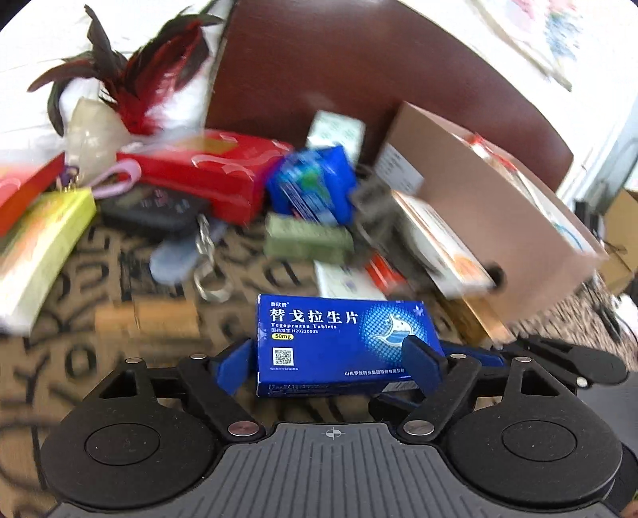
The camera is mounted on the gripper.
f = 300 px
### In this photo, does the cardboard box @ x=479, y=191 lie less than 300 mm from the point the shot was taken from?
yes

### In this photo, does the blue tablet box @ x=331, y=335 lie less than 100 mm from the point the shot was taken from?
no

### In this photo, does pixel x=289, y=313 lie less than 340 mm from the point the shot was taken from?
yes

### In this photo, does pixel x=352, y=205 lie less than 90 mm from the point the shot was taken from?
no

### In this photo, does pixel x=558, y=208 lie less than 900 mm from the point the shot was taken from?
yes

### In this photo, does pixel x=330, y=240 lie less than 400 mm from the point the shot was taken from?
yes

